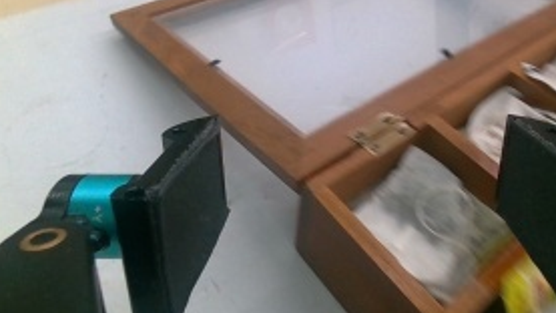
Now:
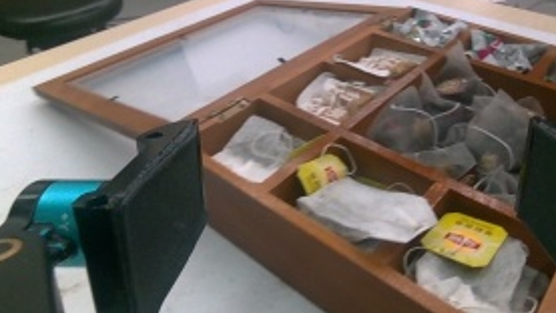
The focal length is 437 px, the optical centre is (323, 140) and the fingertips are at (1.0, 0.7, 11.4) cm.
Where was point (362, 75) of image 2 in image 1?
out of view
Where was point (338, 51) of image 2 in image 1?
[527, 56]
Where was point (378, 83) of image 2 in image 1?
out of view
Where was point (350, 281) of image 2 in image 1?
out of view
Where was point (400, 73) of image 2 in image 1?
out of view
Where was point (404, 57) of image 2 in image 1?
out of view
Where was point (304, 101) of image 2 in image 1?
[479, 130]
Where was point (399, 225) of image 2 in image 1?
out of view
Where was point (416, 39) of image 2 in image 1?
out of view
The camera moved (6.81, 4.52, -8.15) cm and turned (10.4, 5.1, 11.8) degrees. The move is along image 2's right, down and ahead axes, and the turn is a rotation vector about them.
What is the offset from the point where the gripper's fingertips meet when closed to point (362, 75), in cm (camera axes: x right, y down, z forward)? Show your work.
In image 1: out of view, so can't triangulate
Depth by eye ≈ 29.4 cm
Right of the camera = (x - centre x) * depth / focal length = (362 - 323) * 29.4 / 437 = 2.6 cm
Down from the camera = (y - centre y) * depth / focal length = (75 - 140) * 29.4 / 437 = -4.4 cm
Offset = (right, down, depth) - fingertips = (2.6, -4.4, 29.4) - (1.0, 0.7, 11.4) = (1.6, -5.1, 18.0) cm
Would the fingertips close on that exact spot? no
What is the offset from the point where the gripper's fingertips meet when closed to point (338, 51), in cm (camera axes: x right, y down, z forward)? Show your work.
In image 1: (527, 56)
Lens distortion: small
Corrected for the turn = (527, 56) rotated by (-10.4, -5.1, -11.8) degrees = (465, 104)
Disparity in x = 465 - 338 = 127 px
Pixels from centre = 465 - 323 = 142 px
Depth = (focal length * move right - pixels from centre * move ahead) / disparity = (437 * 6.81 - 142 * (-8.15)) / 127 = (2975.97 - (-1157.3)) / 127 = 4133.27 / 127 = 32.5 cm
Right of the camera = (x - centre x) * depth / focal length = (338 - 323) * 32.5 / 437 = 1.1 cm
Down from the camera = (y - centre y) * depth / focal length = (51 - 140) * 32.5 / 437 = -6.6 cm
Offset = (right, down, depth) - fingertips = (1.1, -6.6, 32.5) - (1.0, 0.7, 11.4) = (0.1, -7.3, 21.1) cm
Would the fingertips close on that exact spot? no
